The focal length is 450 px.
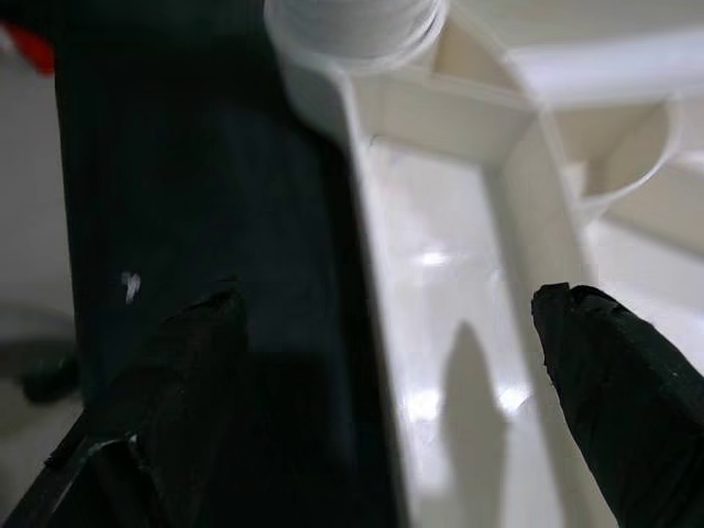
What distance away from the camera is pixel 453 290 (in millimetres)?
153

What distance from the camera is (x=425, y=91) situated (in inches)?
6.39

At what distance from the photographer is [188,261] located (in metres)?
0.154

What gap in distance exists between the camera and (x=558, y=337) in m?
0.091

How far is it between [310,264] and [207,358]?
83mm

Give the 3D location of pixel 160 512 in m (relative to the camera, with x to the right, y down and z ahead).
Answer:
(-0.029, 0.037, 0.064)

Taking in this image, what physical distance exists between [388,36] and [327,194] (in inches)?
2.38

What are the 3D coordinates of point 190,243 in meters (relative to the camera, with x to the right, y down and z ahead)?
(-0.058, -0.006, 0.155)

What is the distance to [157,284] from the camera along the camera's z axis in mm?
150

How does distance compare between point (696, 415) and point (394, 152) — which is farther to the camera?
point (394, 152)

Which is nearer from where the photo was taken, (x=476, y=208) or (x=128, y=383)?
(x=128, y=383)

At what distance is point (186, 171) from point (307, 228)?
5.1 centimetres

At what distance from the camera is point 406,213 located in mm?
162

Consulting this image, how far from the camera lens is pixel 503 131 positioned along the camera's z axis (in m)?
0.169

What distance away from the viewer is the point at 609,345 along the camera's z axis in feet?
0.246

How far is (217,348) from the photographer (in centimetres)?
8.0

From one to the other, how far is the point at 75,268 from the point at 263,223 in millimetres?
66

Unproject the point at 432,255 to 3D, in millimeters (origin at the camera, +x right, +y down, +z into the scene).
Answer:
(28, -1, 157)

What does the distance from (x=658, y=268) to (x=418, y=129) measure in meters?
0.110

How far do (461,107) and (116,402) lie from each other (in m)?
0.149

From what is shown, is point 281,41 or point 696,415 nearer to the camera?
point 696,415
